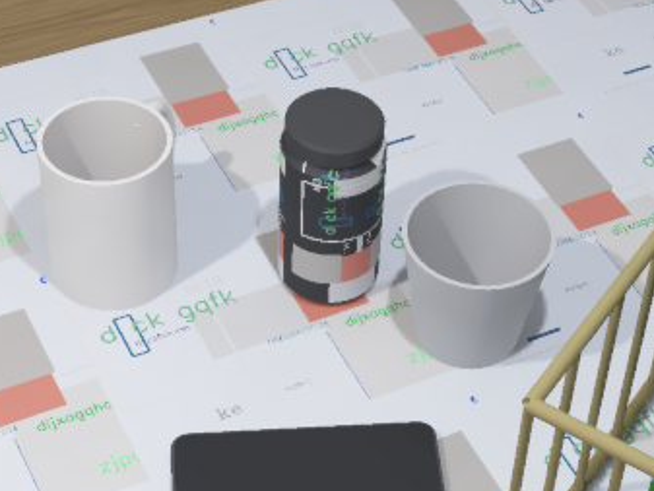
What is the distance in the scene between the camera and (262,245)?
3.695 feet

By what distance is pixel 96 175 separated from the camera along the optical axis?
1.102 metres

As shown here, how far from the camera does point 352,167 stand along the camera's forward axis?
101.4 centimetres

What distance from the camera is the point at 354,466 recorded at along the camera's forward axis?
39.13 inches

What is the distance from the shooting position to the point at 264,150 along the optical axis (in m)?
1.189

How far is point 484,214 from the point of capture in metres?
1.062

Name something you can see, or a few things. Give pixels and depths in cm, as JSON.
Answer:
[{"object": "phone", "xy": [305, 482], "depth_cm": 98.5}, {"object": "mug", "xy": [113, 220], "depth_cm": 103.0}, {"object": "cup", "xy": [474, 253], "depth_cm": 108.0}]

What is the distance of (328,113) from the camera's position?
3.355ft

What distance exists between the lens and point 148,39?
4.157 feet
